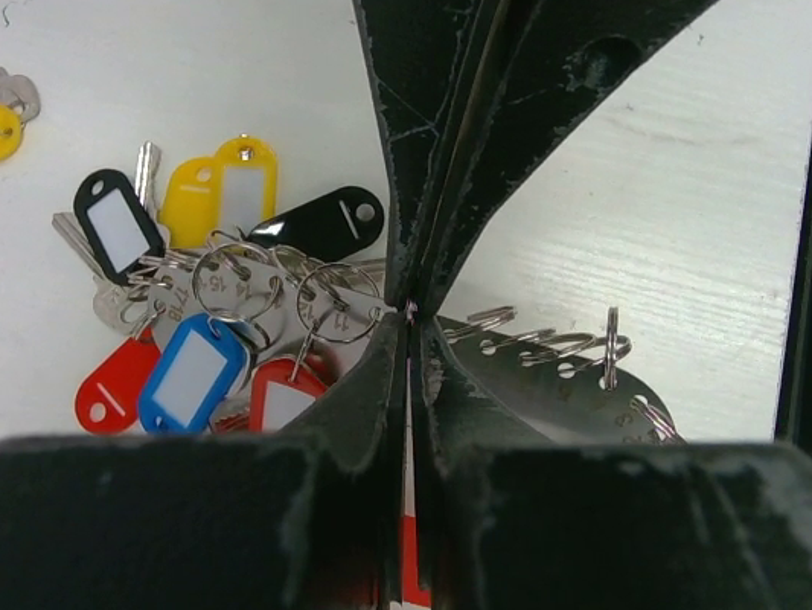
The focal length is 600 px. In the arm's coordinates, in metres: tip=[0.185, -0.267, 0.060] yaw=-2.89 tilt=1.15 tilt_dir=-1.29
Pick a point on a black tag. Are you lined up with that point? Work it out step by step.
Black tag: pixel (121, 232)
Spot straight below the gripper: (409, 324)
Error right in the image: about -0.103 m
Error up in the image: about 0.039 m
Image right, in the arm's axes = (cos(yaw), sin(yaw)) = (cos(-2.89), sin(-2.89)) = (-0.969, -0.249)
Image up, in the arm's axes = (-sin(yaw), cos(yaw)) = (0.249, -0.969)
Move = error right * image right + error up * image up = -0.103 * (-0.969, -0.249) + 0.039 * (0.249, -0.969) = (0.110, -0.012) m
New position = tip + move = (0.185, -0.267) + (0.110, -0.012) = (0.295, -0.279) m
Length of the move = sqrt(0.110^2 + (-0.012)^2) = 0.111 m
Lined up (within 0.02 m)? 0.111 >= 0.02, so no
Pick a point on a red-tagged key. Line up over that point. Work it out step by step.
Red-tagged key: pixel (107, 397)
Spot straight below the gripper: (409, 324)
Error right in the image: about -0.101 m
Error up in the image: about -0.016 m
Image right, in the arm's axes = (cos(yaw), sin(yaw)) = (cos(-2.89), sin(-2.89)) = (-0.969, -0.249)
Image up, in the arm's axes = (-sin(yaw), cos(yaw)) = (0.249, -0.969)
Move = error right * image right + error up * image up = -0.101 * (-0.969, -0.249) + (-0.016) * (0.249, -0.969) = (0.094, 0.041) m
New position = tip + move = (0.185, -0.267) + (0.094, 0.041) = (0.279, -0.226) m
Length of the move = sqrt(0.094^2 + 0.041^2) = 0.103 m
Lined up already (within 0.02 m)? 0.103 >= 0.02, so no
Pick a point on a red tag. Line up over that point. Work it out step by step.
Red tag: pixel (279, 397)
Spot straight below the gripper: (409, 324)
Error right in the image: about -0.036 m
Error up in the image: about -0.018 m
Image right, in the arm's axes = (cos(yaw), sin(yaw)) = (cos(-2.89), sin(-2.89)) = (-0.969, -0.249)
Image up, in the arm's axes = (-sin(yaw), cos(yaw)) = (0.249, -0.969)
Move = error right * image right + error up * image up = -0.036 * (-0.969, -0.249) + (-0.018) * (0.249, -0.969) = (0.030, 0.026) m
New position = tip + move = (0.185, -0.267) + (0.030, 0.026) = (0.215, -0.241) m
Length of the move = sqrt(0.030^2 + 0.026^2) = 0.040 m
Lined up already (within 0.02 m)? 0.040 >= 0.02, so no
